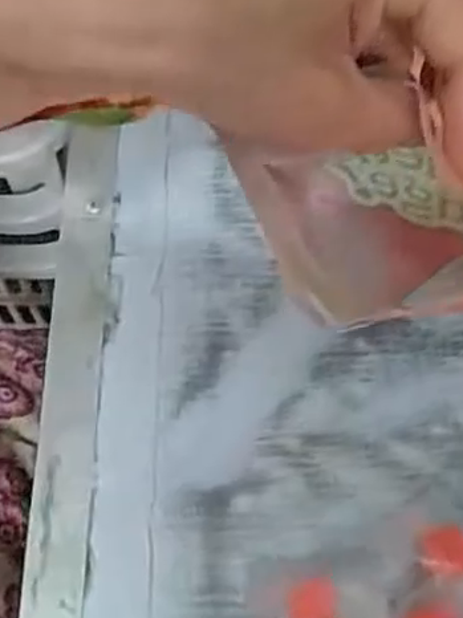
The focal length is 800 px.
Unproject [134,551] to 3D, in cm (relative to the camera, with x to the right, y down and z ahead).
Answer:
(-3.9, 9.8, 32.1)

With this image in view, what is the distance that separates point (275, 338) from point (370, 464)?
0.228 ft

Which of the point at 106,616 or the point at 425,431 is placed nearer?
the point at 106,616

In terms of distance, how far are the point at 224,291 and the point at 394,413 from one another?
9.5 cm

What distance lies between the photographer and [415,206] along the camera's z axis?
12.11 inches

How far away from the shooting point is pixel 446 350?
1.191 feet

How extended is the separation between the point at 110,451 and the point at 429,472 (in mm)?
135

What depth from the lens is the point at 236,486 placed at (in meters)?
0.34

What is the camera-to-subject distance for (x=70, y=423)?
0.34 metres

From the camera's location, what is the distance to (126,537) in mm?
324

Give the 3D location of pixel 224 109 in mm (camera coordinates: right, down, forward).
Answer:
(-2, -54, 215)

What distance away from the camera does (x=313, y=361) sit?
1.176 feet

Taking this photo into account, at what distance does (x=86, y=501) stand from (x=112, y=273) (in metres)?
0.11

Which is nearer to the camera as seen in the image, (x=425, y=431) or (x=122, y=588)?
(x=122, y=588)

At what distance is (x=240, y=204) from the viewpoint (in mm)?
397

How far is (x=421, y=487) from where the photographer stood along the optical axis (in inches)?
13.20

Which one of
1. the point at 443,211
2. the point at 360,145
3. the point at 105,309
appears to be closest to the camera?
the point at 360,145

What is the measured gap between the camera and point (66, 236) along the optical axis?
384 mm

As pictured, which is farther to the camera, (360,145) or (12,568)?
(12,568)

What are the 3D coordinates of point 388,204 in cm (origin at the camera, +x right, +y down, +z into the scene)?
(6.2, -4.1, 31.8)

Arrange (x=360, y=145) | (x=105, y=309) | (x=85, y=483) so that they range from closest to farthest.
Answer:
1. (x=360, y=145)
2. (x=85, y=483)
3. (x=105, y=309)

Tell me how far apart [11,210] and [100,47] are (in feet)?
0.95
